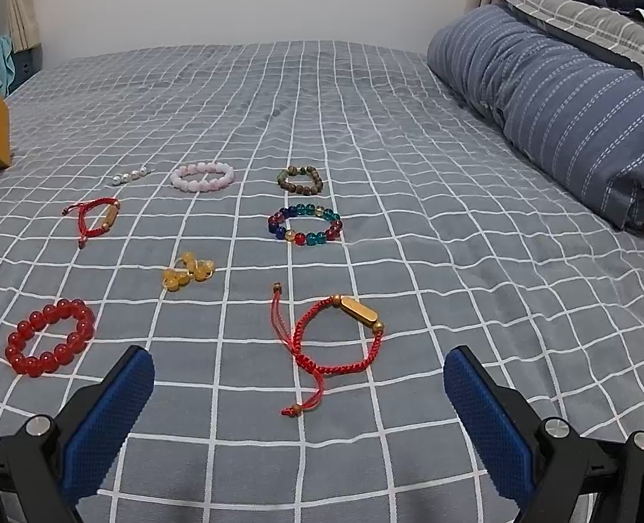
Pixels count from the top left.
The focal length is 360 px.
<question>Give me the depth of the point at 559,368. Use mm. A rough figure will do. Tell me briefly.</question>
<answer>Somewhere near 224 mm.</answer>
<question>Need to know if the point at 476,467 is further from the camera than the point at 345,214. Write 1 for yes and 0 for no.</question>
<answer>0</answer>
<question>Which has the lower depth value, the point at 524,413 or the point at 470,63? Answer in a sentence.</question>
<answer>The point at 524,413 is closer to the camera.</answer>
<question>What's the camera's distance to the point at 527,370 in mm? A rough figure will do. Tell me briefly.</question>
<answer>Depth: 224 mm.</answer>
